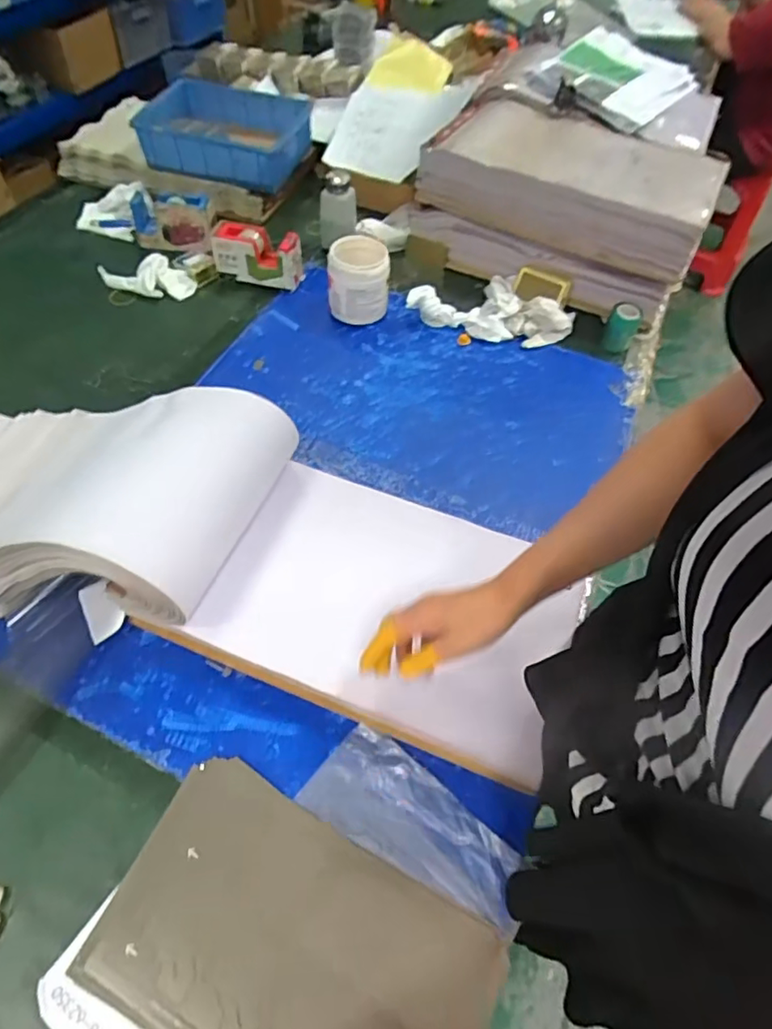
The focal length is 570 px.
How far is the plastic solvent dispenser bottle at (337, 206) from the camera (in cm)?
101.9
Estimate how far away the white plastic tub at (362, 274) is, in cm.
91.5
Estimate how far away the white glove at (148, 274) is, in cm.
95.0
